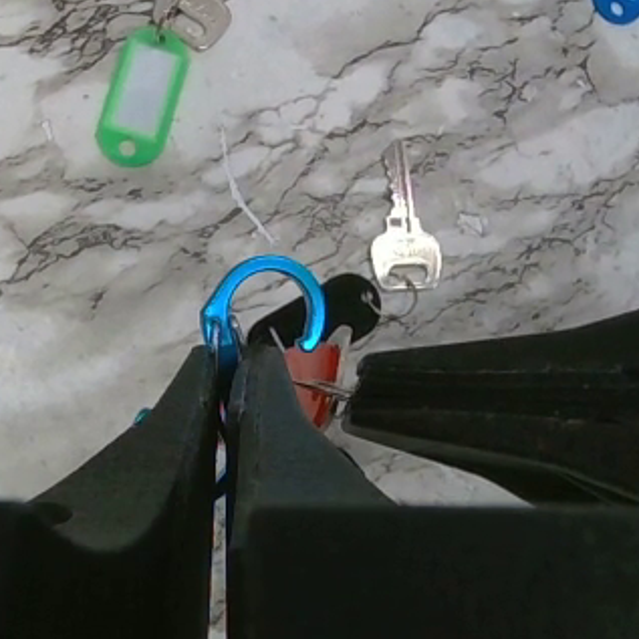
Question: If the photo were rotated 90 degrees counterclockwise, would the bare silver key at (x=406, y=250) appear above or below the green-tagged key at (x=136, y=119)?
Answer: Above.

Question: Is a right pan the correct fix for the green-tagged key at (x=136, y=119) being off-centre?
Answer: No.

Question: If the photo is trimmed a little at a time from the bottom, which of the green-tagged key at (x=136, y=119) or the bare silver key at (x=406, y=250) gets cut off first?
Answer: The bare silver key.

